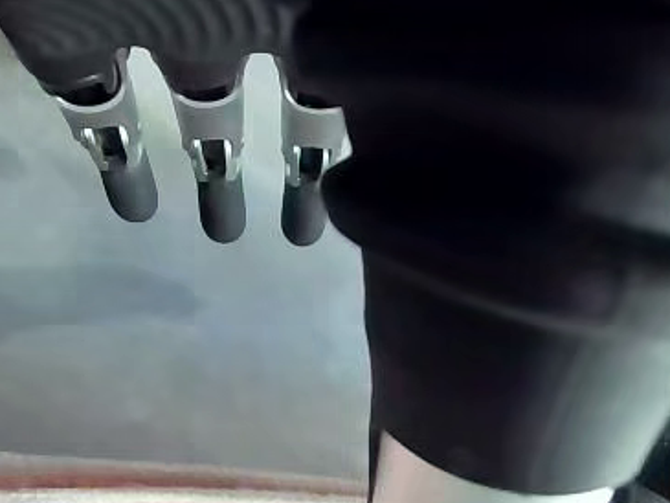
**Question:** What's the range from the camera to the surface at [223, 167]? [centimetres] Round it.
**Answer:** 16 centimetres

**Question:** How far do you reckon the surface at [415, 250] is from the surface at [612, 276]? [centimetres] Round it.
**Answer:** 2 centimetres

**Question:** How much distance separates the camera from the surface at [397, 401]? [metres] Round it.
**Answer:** 0.07 metres

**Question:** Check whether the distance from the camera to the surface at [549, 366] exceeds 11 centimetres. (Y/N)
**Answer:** N

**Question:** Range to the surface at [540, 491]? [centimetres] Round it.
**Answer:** 7 centimetres

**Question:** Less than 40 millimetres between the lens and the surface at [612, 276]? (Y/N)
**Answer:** N

